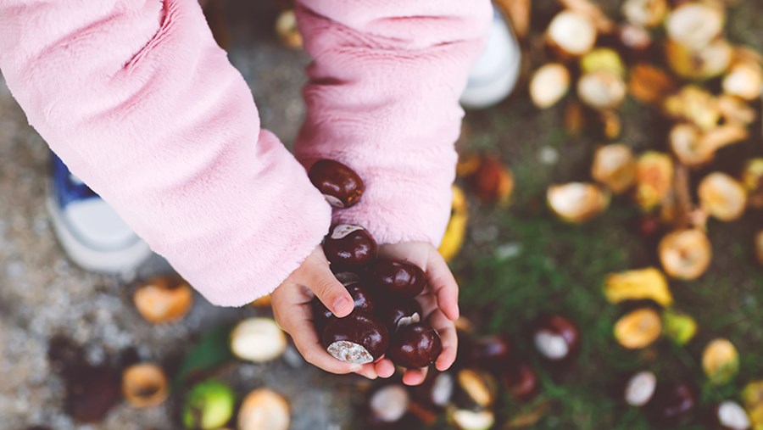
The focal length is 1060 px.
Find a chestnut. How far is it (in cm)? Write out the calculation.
Position in the image: (356, 338)
Endpoints: (323, 337), (388, 339)
Apparent size = sqrt((388 - 323)**2 + (339 - 337)**2) = 65 px
Real size ~ 3.2 cm
Depth = focal length * real size / apparent size = 1060 * 3.2 / 65 = 52.2 cm
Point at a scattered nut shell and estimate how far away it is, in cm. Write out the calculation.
Position in the image: (638, 287)
Endpoints: (604, 286), (669, 288)
Apparent size = sqrt((669 - 604)**2 + (288 - 286)**2) = 65 px
Real size ~ 4.3 cm
Depth = focal length * real size / apparent size = 1060 * 4.3 / 65 = 70.1 cm
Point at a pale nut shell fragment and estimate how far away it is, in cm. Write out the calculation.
Position in the image: (577, 201)
Endpoints: (547, 199), (609, 202)
Apparent size = sqrt((609 - 547)**2 + (202 - 199)**2) = 62 px
Real size ~ 4.2 cm
Depth = focal length * real size / apparent size = 1060 * 4.2 / 62 = 71.8 cm
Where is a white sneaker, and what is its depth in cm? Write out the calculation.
Position in the image: (91, 226)
Endpoints: (51, 157), (130, 271)
Apparent size = sqrt((130 - 51)**2 + (271 - 157)**2) = 139 px
Real size ~ 8.8 cm
Depth = focal length * real size / apparent size = 1060 * 8.8 / 139 = 67.1 cm
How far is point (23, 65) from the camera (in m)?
0.493
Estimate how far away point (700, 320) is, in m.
0.713
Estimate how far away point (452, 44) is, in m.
0.566
